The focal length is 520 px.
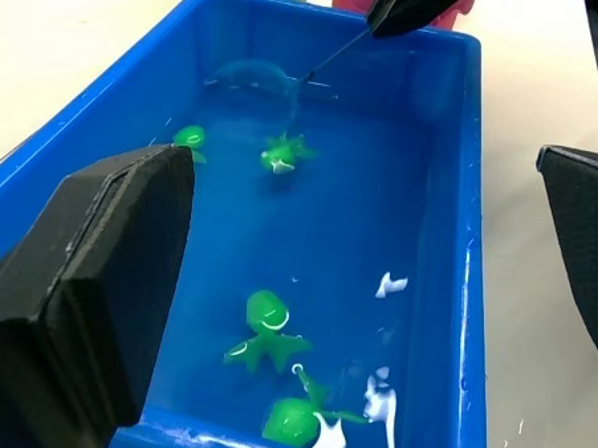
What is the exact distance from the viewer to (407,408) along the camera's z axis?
201mm

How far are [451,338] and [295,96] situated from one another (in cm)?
22.7

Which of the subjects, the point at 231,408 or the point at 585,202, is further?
the point at 231,408

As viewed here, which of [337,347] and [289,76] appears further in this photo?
[289,76]

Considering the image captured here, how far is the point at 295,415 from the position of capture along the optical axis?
0.20m

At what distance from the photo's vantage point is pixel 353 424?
0.658 feet

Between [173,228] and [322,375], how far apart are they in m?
0.14

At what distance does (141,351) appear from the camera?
0.07m

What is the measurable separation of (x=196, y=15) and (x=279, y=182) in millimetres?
118

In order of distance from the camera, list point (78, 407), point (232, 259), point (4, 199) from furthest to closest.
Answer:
1. point (232, 259)
2. point (4, 199)
3. point (78, 407)

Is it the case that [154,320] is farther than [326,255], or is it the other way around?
[326,255]

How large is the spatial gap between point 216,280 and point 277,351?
4.5 cm

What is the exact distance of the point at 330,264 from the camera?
0.826 feet

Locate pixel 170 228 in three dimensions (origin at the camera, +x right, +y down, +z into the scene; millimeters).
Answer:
(-21, 1, 84)

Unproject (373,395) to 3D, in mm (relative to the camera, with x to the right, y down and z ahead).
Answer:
(29, 68, 208)

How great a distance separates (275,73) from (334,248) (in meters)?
0.15

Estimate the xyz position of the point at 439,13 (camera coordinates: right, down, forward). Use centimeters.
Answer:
(7.8, -11.7, 27.7)

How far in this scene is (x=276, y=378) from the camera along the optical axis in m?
0.21

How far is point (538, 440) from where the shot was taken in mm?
209

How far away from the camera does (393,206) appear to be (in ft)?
0.93

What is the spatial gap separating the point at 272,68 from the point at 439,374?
24.3 cm

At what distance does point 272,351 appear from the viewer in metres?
0.22

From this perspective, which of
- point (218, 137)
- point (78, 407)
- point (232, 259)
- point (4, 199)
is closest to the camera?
point (78, 407)
